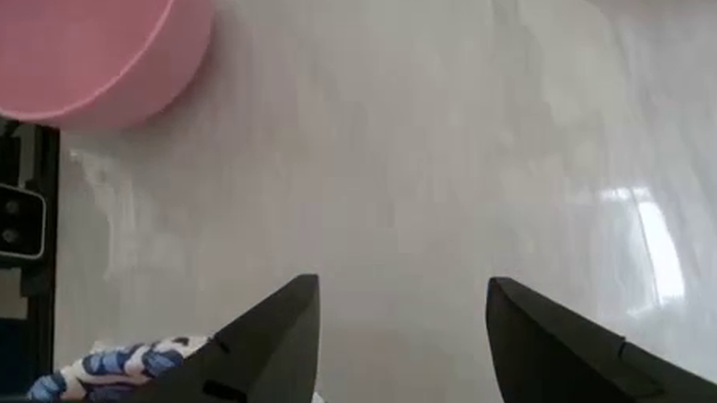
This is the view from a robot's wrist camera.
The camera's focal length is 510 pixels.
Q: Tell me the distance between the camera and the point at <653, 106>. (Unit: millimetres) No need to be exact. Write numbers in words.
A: two hundred twenty-nine millimetres
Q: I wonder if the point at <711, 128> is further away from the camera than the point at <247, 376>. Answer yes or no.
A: yes
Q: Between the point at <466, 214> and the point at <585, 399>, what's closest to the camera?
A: the point at <585, 399>
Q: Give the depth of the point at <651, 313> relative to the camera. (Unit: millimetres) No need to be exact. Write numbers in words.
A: two hundred sixteen millimetres
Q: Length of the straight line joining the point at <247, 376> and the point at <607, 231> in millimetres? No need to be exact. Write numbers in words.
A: two hundred four millimetres
